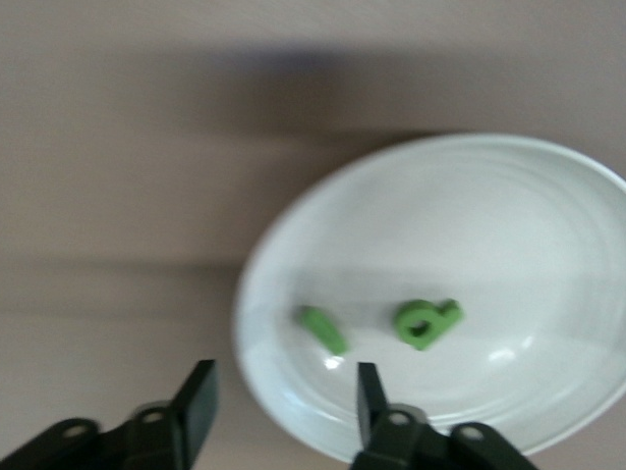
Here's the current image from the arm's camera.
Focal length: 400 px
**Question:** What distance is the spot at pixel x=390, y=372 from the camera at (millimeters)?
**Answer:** I'd say 225 mm.

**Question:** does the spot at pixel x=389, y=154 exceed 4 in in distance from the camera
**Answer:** Yes

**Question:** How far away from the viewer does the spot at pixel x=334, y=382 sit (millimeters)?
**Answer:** 226 mm, roughly.

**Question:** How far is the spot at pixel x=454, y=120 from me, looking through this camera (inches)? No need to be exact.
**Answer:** It's roughly 7 in from the lens.

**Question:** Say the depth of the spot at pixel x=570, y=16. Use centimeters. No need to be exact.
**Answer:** The spot at pixel x=570, y=16 sits about 15 cm away.

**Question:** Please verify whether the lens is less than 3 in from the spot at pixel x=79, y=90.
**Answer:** No

